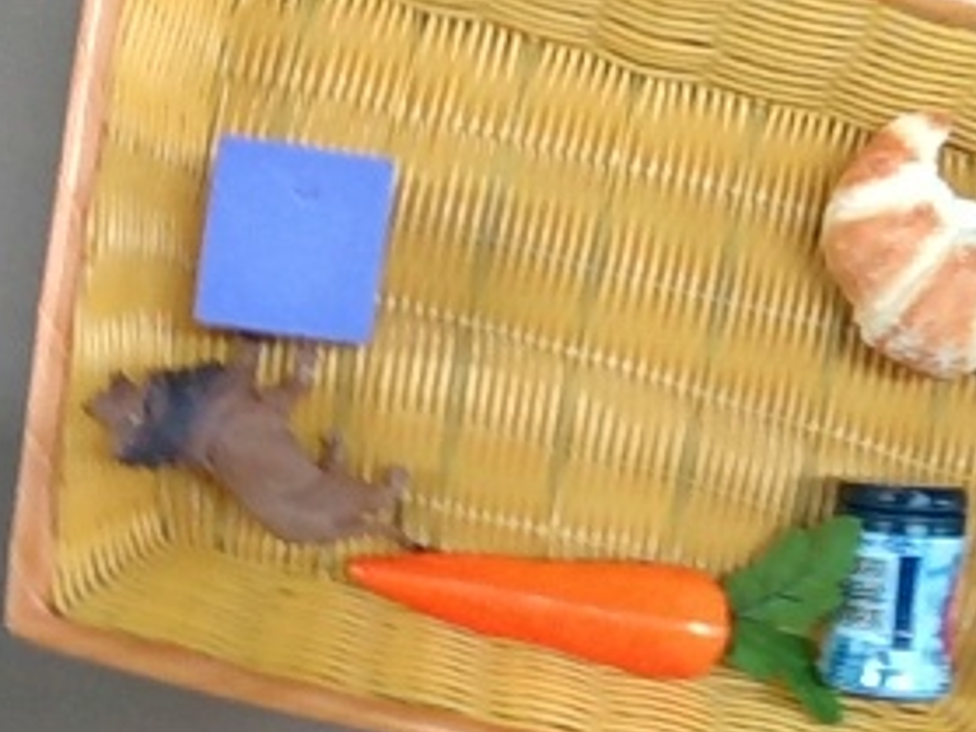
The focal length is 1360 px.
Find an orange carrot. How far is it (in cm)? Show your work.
Position in the image: (638, 614)
Edges: (360, 582), (727, 628)
Size in the image = sqrt((727 - 360)^2 + (628 - 582)^2) = 370 px
Physical size: about 13.8 cm
Depth = focal length * physical size / size in the image = 1360 * 13.8 / 370 = 50.7 cm
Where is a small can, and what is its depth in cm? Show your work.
Position in the image: (886, 649)
Edges: (882, 698), (904, 489)
Size in the image = sqrt((904 - 882)^2 + (698 - 489)^2) = 210 px
Physical size: about 7.6 cm
Depth = focal length * physical size / size in the image = 1360 * 7.6 / 210 = 49.2 cm
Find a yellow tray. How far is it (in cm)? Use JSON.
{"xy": [620, 96], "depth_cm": 50.6}
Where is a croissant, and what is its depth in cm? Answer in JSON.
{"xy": [956, 281], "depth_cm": 46.9}
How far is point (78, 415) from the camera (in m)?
0.460
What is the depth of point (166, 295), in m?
0.497
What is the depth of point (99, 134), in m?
0.442
